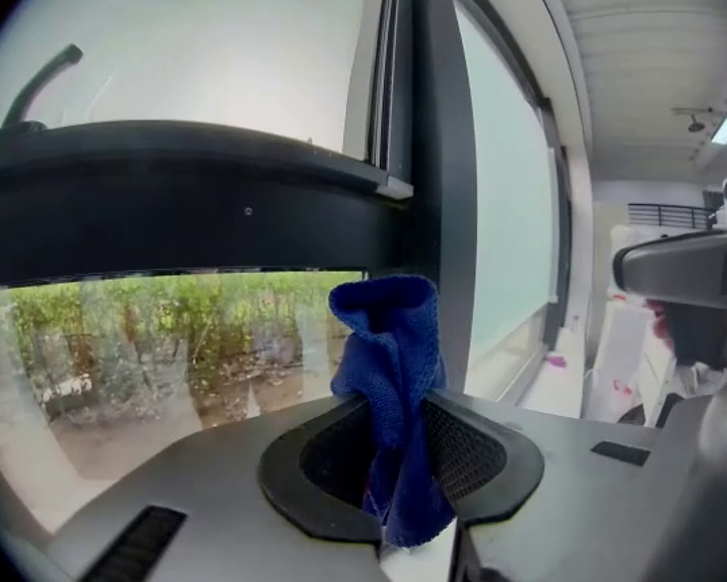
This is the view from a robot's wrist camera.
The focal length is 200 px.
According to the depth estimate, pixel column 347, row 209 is seventeen centimetres from the camera.
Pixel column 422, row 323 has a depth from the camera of nine centimetres.
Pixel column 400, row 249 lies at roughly twenty-one centimetres from the camera.
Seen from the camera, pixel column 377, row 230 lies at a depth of nineteen centimetres.
